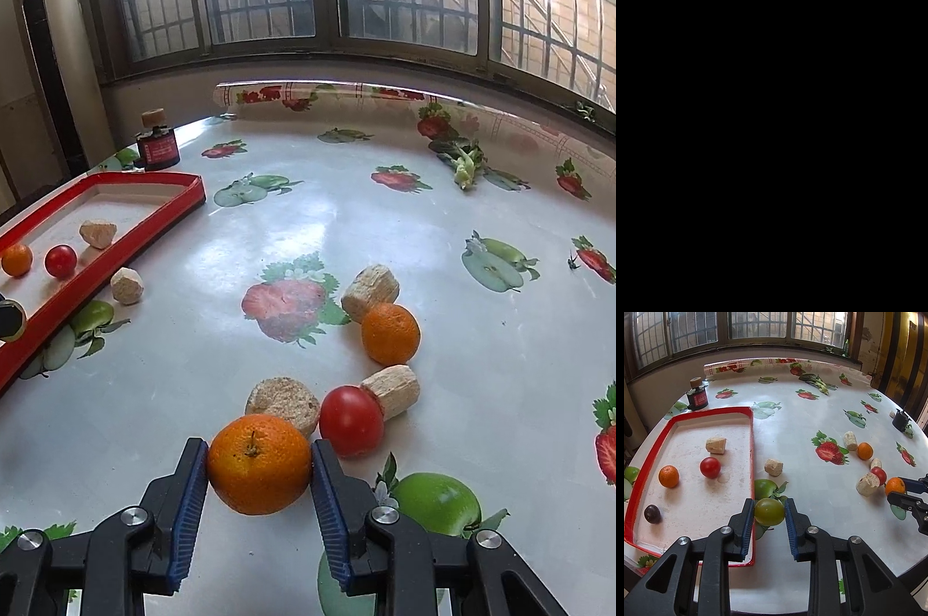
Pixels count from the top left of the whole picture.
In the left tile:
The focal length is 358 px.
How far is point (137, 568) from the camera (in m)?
0.061
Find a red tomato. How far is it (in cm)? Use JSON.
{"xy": [351, 420], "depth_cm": 15.2}
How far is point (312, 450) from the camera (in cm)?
11.2
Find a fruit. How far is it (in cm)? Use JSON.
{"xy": [259, 467], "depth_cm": 10.1}
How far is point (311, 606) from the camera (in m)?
0.124
